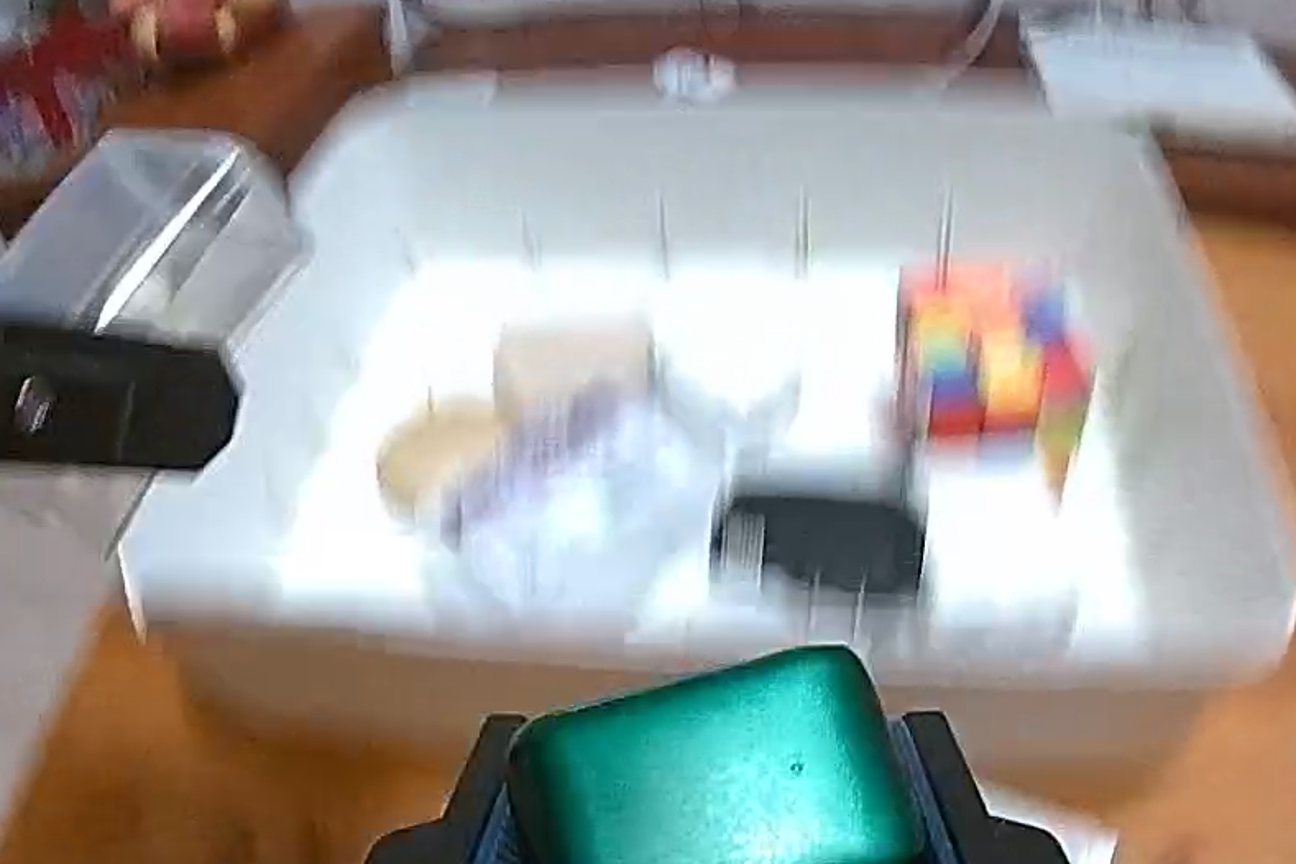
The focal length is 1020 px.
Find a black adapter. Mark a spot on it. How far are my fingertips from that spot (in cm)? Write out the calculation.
Where the fingertips would meet: pixel (727, 758), depth ≈ 12.9 cm
Black adapter: pixel (818, 544), depth ≈ 27.2 cm
Forward = object depth − fingertip depth = 27.2 − 12.9 = 14.3 cm
Right of the fingertips ≈ 2.6 cm
Down from the fingertips ≈ -1.9 cm
Distance = √(forward² + right² + down²) = √(14.3² + 2.6² + (-1.9)²) = 14.7 cm
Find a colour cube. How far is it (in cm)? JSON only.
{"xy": [991, 344], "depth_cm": 30.5}
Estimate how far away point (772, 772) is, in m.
0.09
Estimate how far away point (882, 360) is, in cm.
37.8
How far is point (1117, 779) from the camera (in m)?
0.26
